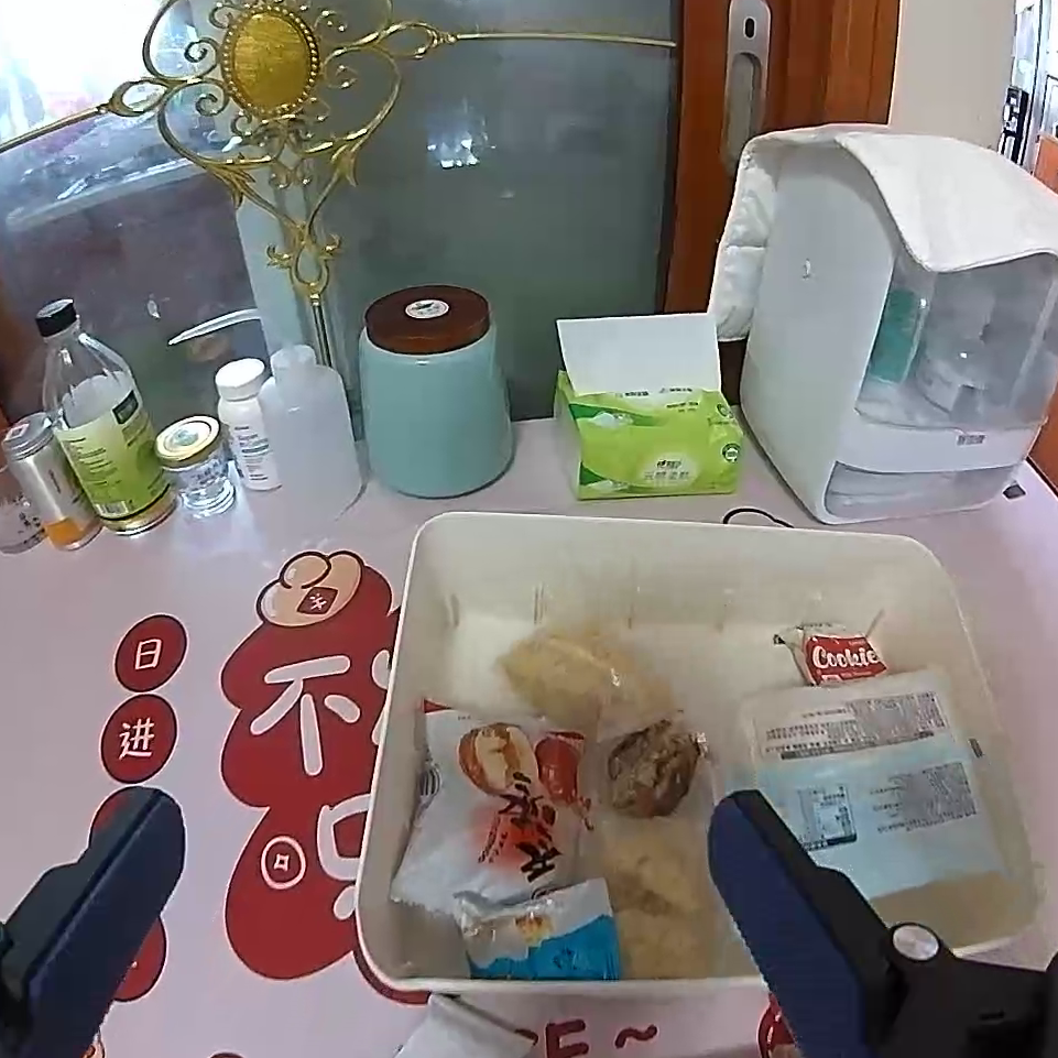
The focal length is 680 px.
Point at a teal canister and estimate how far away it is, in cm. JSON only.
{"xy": [439, 433], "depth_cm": 44.7}
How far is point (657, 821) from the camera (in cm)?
29.6
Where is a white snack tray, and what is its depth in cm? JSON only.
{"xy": [702, 597], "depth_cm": 37.9}
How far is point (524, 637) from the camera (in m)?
0.380
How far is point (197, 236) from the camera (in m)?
0.418
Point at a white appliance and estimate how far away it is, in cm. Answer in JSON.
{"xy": [897, 389], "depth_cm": 36.1}
